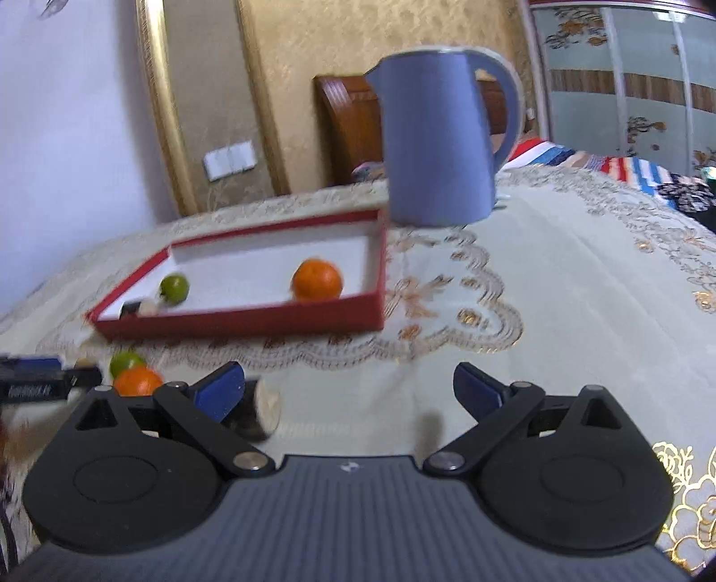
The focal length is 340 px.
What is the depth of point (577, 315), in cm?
21.2
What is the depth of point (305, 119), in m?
1.203
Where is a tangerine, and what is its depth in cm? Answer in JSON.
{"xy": [138, 380], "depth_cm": 19.2}
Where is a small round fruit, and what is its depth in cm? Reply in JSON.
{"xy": [317, 280], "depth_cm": 26.8}
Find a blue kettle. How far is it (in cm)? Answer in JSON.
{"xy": [441, 162], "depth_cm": 37.9}
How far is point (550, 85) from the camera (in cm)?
251.9
